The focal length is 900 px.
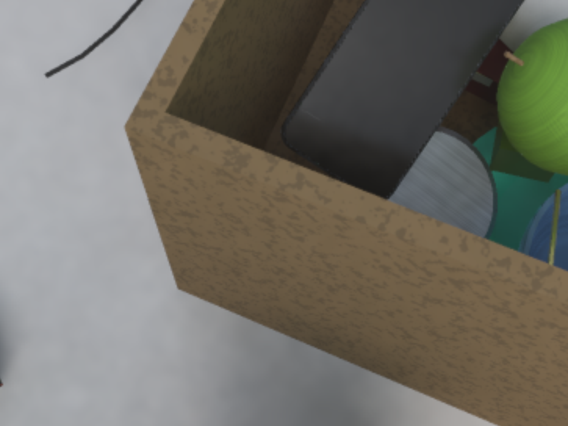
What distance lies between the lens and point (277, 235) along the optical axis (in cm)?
37.1

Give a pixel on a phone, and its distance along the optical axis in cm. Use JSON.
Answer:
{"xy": [406, 57], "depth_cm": 46.6}

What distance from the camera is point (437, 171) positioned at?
0.493 m

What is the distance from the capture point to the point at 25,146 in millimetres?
567

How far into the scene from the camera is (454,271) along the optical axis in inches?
12.83

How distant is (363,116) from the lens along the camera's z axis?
18.55 inches
